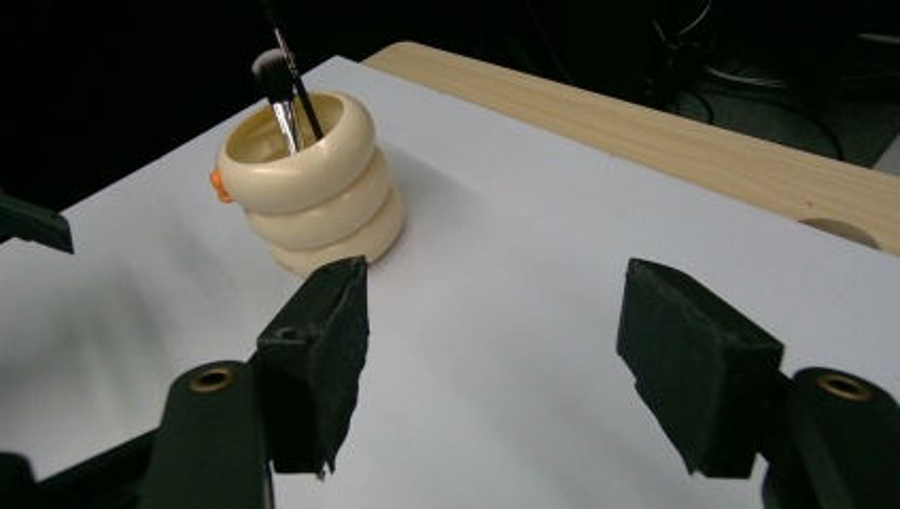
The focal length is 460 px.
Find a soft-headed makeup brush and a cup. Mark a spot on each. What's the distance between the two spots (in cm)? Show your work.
Soft-headed makeup brush: pixel (270, 66), depth ≈ 29.5 cm
Cup: pixel (317, 196), depth ≈ 27.1 cm
Difference across the image ≈ 9.4 cm
Depth difference = 29.5 - 27.1 = 2.4 cm
Distance = sqrt(difference across the image^2 + depth difference^2) = sqrt(9.4^2 + 2.4^2) = 9.7 cm
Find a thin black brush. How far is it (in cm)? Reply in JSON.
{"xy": [304, 96], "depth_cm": 30.7}
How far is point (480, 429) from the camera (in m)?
0.23
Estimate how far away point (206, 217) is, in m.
0.41
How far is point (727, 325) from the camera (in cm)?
7.1
